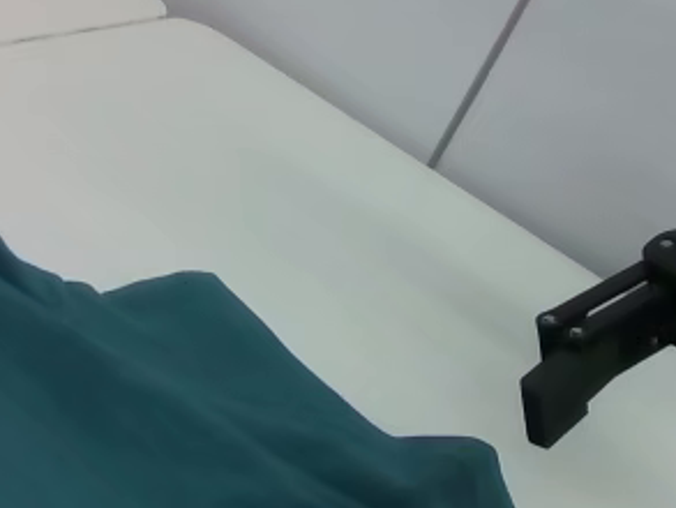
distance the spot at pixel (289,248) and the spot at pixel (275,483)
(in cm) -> That's roughly 20.7 cm.
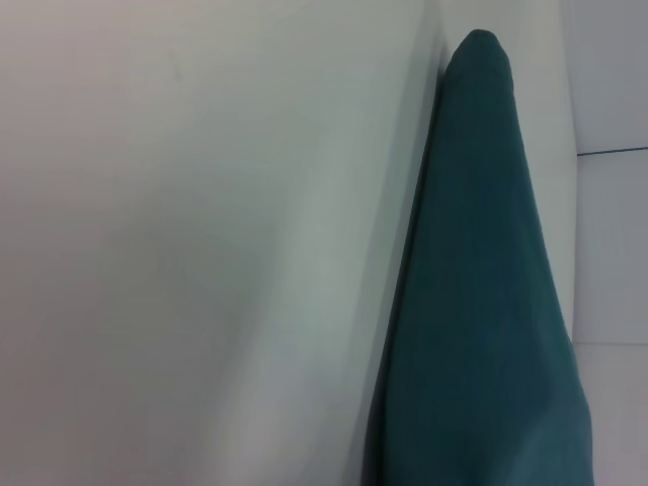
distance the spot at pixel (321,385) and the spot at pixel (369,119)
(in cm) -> That's roughly 9.7 cm.
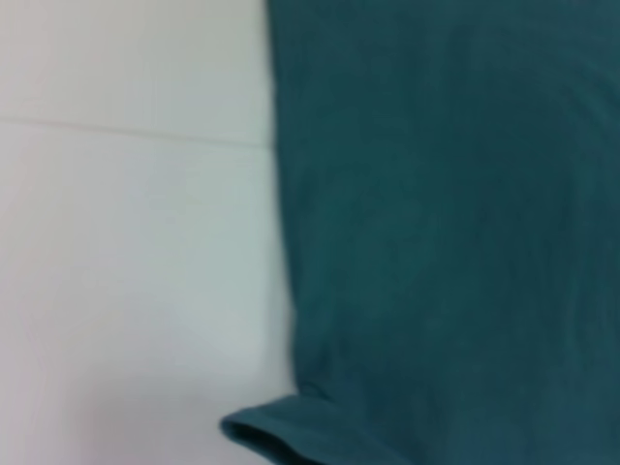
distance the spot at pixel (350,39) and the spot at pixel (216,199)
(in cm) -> That's roughly 16.4 cm.
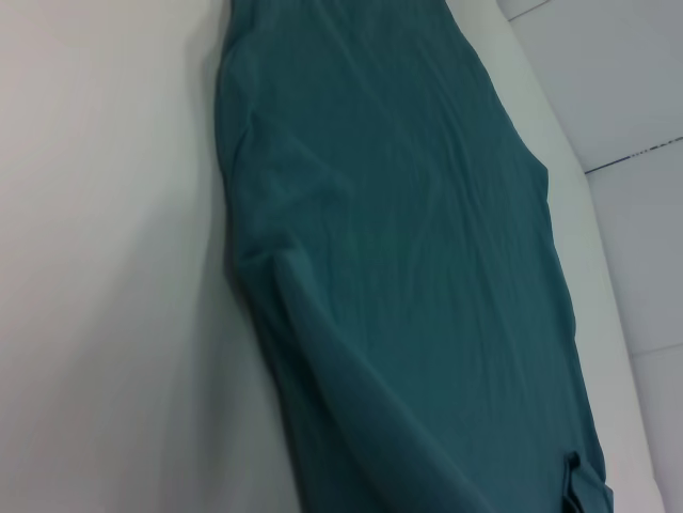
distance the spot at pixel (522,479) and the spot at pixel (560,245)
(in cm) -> That's roughly 45.3 cm.
